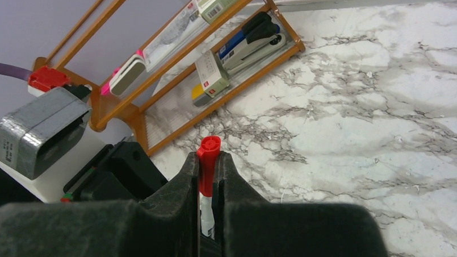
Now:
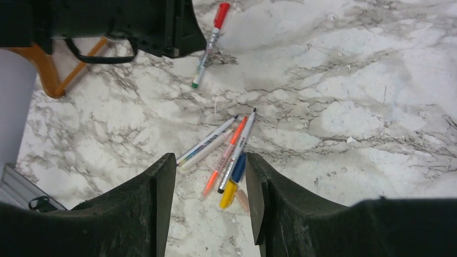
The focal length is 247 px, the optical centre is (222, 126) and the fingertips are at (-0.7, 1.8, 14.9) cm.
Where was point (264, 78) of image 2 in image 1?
[331, 181]
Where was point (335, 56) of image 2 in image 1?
[403, 175]
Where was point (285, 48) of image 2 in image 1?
[353, 158]
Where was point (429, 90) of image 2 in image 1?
out of view
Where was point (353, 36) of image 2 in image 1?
[421, 159]
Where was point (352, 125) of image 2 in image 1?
[423, 247]
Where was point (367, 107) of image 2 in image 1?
[438, 231]
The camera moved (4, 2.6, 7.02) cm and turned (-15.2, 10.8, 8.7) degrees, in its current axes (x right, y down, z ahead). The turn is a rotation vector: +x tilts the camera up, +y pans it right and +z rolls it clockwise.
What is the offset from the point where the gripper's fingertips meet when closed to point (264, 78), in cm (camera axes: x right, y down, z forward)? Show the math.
Match in image 1: (331, 181)
Lens distortion: small
Without the rotation = (331, 181) rotated by (15.2, -10.8, -8.7) degrees = (279, 101)
Parallax in y = 101 - 78 = 23 px
Pixels from centre = 101 - 126 = -25 px
Depth = (focal length × move down - pixels from centre × move ahead) / parallax = (247 × 2.6 - (-25) × 7.02) / 23 = (642.2 - (-175.5)) / 23 = 817.7 / 23 = 35.6 cm
Right of the camera = (x - centre x) × depth / focal length = (264 - 222) × 35.6 / 247 = 6.1 cm
Down from the camera = (y - centre y) × depth / focal length = (78 - 126) × 35.6 / 247 = -6.9 cm
From the fingertips = (right, down, depth) - fingertips = (6.1, -6.9, 35.6) - (-0.7, 1.8, 14.9) = (6.8, -8.7, 20.7) cm
Is that point where the fingertips would close? no
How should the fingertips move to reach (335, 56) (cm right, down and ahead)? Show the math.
Match in image 1: (403, 175)
Lens distortion: small
Without the rotation = (403, 175) rotated by (15.2, -10.8, -8.7) degrees = (339, 86)
Parallax in y = 86 - 56 = 30 px
Pixels from centre = 86 - 126 = -40 px
Depth = (focal length × move down - pixels from centre × move ahead) / parallax = (247 × 2.6 - (-40) × 7.02) / 30 = (642.2 - (-280.8)) / 30 = 923 / 30 = 30.8 cm
Right of the camera = (x - centre x) × depth / focal length = (335 - 222) × 30.8 / 247 = 14.1 cm
Down from the camera = (y - centre y) × depth / focal length = (56 - 126) × 30.8 / 247 = -8.7 cm
From the fingertips = (right, down, depth) - fingertips = (14.1, -8.7, 30.8) - (-0.7, 1.8, 14.9) = (14.8, -10.5, 15.9) cm
Is that point where the fingertips would close? no
